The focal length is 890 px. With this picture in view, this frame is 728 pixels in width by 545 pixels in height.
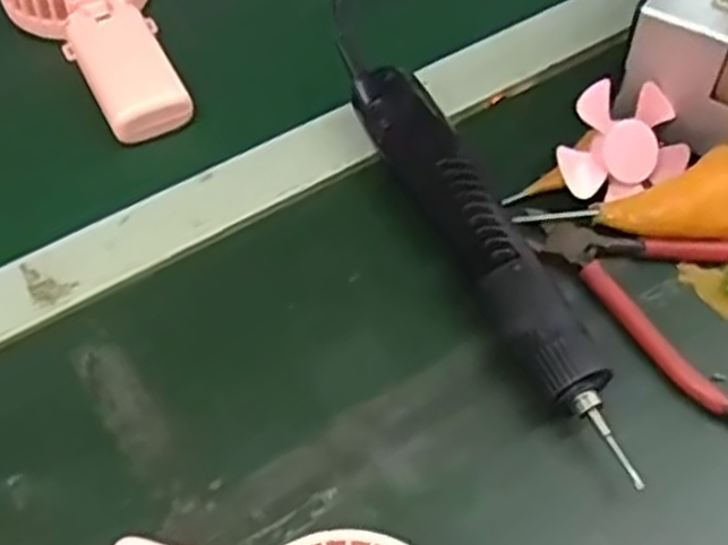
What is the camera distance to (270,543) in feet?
1.179

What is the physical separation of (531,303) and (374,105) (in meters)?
0.135

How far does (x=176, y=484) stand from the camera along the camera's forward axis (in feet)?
1.228

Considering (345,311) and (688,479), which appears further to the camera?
(345,311)

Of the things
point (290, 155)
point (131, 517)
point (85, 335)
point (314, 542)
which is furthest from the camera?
point (290, 155)

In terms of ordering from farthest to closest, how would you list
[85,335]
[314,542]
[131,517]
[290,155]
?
[290,155] > [85,335] > [131,517] > [314,542]

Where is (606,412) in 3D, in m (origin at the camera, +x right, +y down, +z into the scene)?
(0.101, 0.059, 0.372)

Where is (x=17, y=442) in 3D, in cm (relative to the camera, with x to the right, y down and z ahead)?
(-14.6, 7.2, 38.2)

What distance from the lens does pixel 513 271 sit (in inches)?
15.49

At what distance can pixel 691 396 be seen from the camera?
0.392 metres

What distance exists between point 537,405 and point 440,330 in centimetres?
5.6

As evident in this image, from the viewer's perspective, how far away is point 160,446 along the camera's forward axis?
38.5 cm

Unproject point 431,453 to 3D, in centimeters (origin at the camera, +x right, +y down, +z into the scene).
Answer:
(2.9, 7.8, 38.2)

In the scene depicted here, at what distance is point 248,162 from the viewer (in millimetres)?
468

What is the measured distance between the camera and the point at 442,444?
38.3cm

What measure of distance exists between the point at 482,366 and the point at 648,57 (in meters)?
0.180

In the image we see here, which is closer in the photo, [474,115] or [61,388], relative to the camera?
[61,388]

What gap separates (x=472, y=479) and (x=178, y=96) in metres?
0.260

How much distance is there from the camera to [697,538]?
357 millimetres

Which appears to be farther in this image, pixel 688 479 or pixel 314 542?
pixel 688 479

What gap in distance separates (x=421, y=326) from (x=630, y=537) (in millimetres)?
127

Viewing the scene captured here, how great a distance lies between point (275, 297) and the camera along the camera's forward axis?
432mm

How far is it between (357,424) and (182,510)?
81 mm
